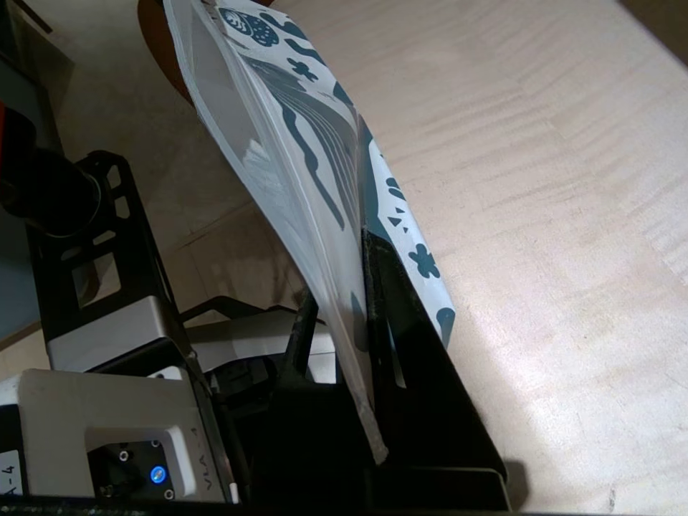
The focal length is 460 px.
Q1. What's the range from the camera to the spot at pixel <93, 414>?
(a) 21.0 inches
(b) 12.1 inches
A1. b

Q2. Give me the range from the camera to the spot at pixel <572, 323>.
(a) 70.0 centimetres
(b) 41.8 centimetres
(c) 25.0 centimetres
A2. c

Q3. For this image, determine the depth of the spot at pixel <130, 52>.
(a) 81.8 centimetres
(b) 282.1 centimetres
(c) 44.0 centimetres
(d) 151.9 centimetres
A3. d

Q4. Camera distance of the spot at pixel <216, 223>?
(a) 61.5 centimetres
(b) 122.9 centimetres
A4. b

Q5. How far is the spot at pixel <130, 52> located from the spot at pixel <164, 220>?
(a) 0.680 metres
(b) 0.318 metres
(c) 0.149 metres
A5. a

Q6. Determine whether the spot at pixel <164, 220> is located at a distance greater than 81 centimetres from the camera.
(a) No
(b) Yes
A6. b

